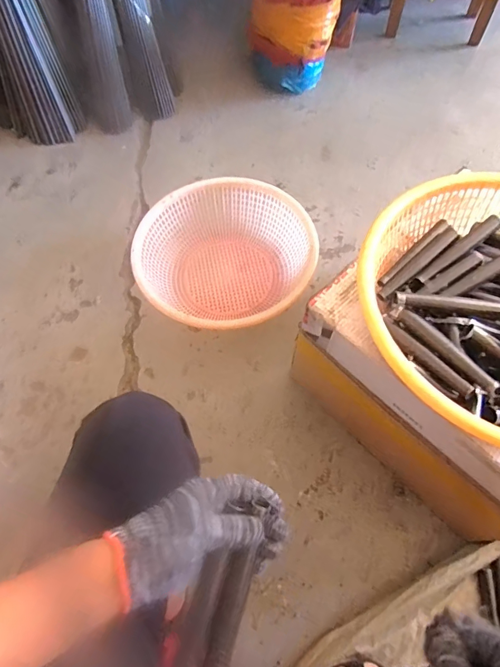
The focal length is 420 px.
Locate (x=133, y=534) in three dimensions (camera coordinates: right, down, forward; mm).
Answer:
(-90, 155, 322)

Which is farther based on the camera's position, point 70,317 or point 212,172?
point 212,172

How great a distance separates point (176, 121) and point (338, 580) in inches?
50.10

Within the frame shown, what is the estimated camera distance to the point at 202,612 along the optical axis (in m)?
0.362

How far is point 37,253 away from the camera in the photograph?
1.083 m

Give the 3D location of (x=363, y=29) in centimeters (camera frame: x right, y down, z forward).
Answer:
(38.3, -103.0, 141.2)

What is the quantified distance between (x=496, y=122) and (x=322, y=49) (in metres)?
0.559

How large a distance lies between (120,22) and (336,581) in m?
1.442

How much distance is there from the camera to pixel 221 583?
14.31 inches

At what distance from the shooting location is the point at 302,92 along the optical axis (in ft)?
4.381

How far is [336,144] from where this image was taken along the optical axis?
122.6cm

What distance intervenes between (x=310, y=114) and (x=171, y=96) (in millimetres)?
431

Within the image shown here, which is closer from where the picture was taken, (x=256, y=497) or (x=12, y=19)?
(x=256, y=497)

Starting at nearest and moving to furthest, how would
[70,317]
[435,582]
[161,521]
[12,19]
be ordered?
[161,521]
[435,582]
[70,317]
[12,19]

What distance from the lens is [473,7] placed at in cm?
150.9

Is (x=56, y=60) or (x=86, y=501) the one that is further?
(x=56, y=60)

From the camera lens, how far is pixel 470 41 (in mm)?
1418

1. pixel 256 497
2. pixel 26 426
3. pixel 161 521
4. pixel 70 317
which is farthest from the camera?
pixel 70 317

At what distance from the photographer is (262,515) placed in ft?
1.199

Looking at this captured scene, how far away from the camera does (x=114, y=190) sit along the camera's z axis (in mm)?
1169

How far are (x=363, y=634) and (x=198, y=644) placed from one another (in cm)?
45.7

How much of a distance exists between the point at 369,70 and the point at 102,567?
5.199 ft

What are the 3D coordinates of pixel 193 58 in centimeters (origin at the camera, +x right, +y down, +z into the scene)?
(-18.8, -91.4, 138.6)
